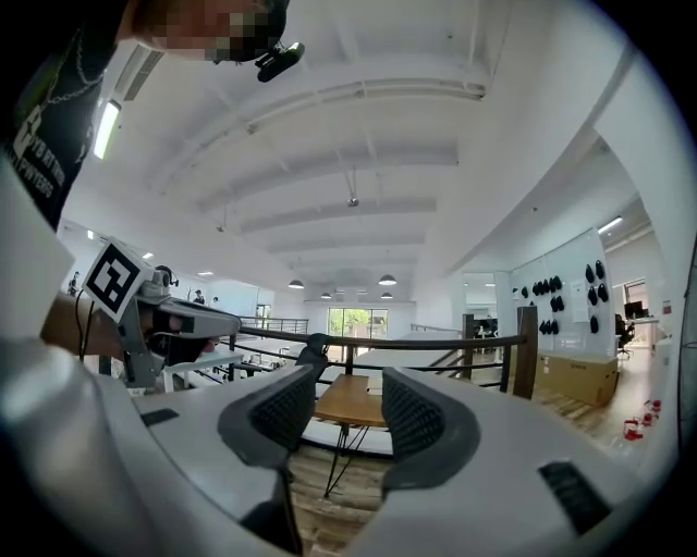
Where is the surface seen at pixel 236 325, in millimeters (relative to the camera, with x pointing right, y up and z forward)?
(-147, -55, 189)

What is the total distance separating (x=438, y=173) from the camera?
2.463 meters

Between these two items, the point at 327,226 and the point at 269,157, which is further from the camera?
the point at 327,226

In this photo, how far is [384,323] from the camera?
6.197 metres

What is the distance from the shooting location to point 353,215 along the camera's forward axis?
3912mm

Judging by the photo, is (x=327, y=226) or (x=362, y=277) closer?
(x=327, y=226)

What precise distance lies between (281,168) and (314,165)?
0.604 m

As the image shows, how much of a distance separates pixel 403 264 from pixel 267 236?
193.44 inches

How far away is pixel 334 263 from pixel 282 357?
15.451 feet

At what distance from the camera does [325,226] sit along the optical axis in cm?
449.1

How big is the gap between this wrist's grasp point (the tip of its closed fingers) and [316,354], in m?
1.186

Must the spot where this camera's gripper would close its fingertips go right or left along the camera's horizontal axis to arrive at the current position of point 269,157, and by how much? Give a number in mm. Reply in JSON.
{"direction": "left", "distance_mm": 1321}

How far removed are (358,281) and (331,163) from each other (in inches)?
184.28

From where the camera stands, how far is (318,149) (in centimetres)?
216.5

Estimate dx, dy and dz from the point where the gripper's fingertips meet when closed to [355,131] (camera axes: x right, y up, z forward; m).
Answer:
(0.111, 2.237, 1.739)

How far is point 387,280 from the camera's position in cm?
457.9

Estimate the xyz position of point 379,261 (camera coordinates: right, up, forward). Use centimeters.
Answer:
(115.4, 82.4, 597.8)

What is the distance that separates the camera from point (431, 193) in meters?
3.029

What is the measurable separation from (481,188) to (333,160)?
2250 millimetres

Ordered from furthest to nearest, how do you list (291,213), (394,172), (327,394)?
(291,213) → (394,172) → (327,394)

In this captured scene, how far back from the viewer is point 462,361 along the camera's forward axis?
2259 millimetres

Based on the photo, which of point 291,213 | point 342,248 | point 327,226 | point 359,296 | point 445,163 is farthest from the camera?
point 359,296

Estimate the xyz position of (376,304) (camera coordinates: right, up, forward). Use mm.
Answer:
(1069, -774, 6203)

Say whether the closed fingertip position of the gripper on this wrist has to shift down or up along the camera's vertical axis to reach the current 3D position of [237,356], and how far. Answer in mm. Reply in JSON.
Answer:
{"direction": "down", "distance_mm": 695}

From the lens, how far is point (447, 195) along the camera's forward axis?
8.652ft

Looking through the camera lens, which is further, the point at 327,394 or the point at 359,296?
the point at 359,296

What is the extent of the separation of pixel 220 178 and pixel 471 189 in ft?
14.387
